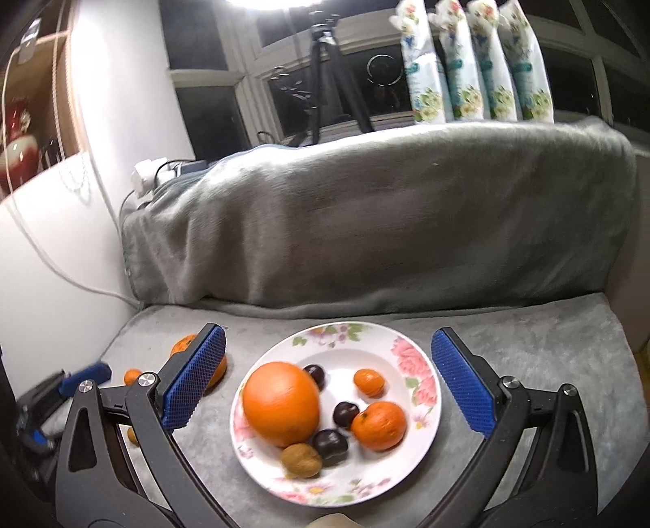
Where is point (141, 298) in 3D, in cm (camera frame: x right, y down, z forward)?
(-38.4, 8.8, 40.9)

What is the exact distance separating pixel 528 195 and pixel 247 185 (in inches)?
11.21

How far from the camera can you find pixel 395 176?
0.674ft

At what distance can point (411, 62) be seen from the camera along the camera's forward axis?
0.283 meters

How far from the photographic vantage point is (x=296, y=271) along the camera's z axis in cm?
28.5

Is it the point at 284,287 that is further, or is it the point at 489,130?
the point at 284,287

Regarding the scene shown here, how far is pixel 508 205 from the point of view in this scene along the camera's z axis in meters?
0.181

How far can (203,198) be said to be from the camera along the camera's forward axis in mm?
282

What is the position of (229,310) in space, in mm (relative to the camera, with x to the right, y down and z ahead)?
(-154, 86, 372)

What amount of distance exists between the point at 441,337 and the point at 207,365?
0.331 feet

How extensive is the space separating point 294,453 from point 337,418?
4.6cm

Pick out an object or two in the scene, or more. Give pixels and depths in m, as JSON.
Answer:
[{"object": "brownish walnut-like fruit", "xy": [302, 460], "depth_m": 0.132}, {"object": "grey blanket", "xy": [528, 366], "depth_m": 0.159}, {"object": "floral plate", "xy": [419, 390], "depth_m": 0.169}]

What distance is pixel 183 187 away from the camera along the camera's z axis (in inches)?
11.89

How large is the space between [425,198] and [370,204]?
0.168ft

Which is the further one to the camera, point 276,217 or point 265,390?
point 276,217

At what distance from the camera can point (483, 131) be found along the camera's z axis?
6.47 inches

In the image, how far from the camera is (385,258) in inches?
9.86

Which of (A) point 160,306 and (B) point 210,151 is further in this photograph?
(B) point 210,151
